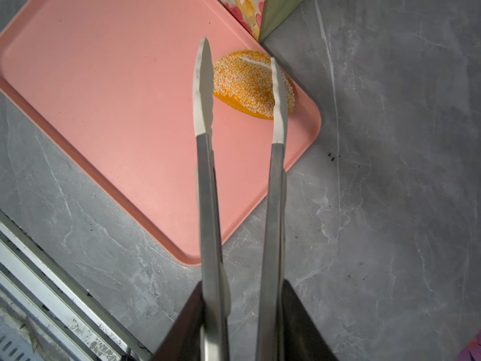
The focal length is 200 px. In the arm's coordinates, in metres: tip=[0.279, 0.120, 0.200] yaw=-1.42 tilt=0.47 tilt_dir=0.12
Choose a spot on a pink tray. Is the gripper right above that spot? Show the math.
Pink tray: pixel (90, 64)
Spot straight below the gripper: (237, 213)
Offset right in the image ≈ -0.197 m
Offset up in the image ≈ 0.191 m
Image right, in the arm's axes = (cos(yaw), sin(yaw)) = (cos(-1.42), sin(-1.42)) = (0.150, -0.989)
Image up, in the arm's axes = (-sin(yaw), cos(yaw)) = (0.989, 0.150)
Move = offset right × image right + offset up × image up = -0.197 × (0.150, -0.989) + 0.191 × (0.989, 0.150) = (0.159, 0.223) m
New position = tip + move = (0.279, 0.120) + (0.159, 0.223) = (0.438, 0.343) m
Distance to move = √(0.159² + 0.223²) = 0.274 m
Lined up (within 0.02 m)? 0.274 ≥ 0.02, so no
